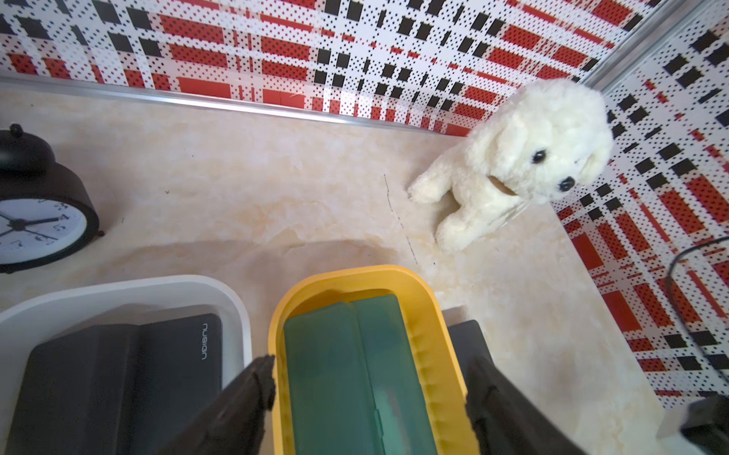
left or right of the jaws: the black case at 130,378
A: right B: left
B
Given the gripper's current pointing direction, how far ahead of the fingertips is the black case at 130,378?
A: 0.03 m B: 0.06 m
B
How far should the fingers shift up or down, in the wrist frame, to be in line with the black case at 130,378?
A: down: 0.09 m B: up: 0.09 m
A
